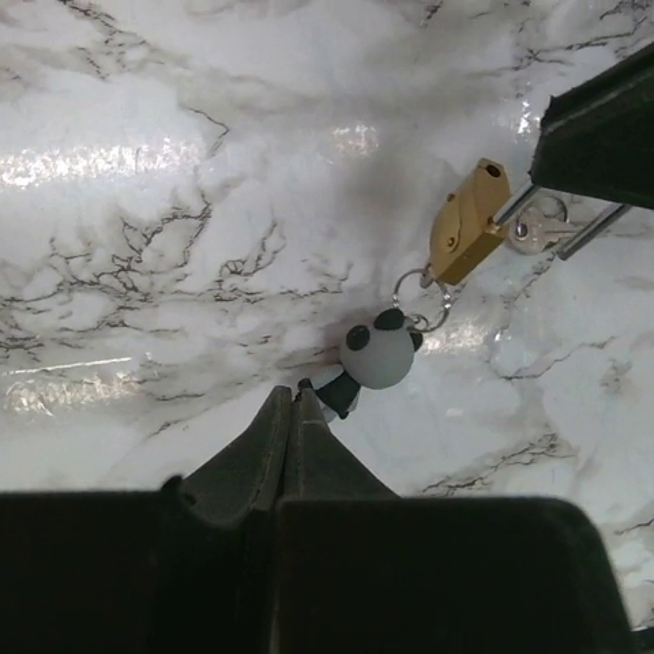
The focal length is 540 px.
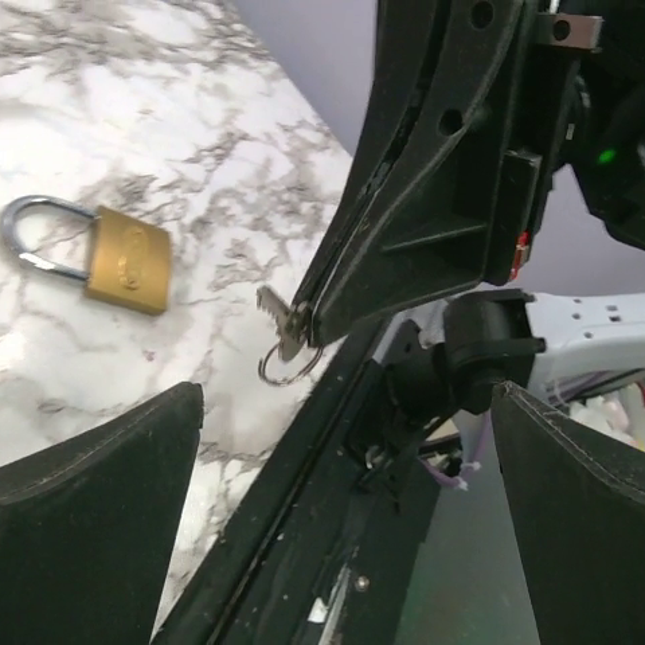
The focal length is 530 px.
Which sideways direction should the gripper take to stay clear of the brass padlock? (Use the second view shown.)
right
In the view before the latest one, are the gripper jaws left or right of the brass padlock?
left
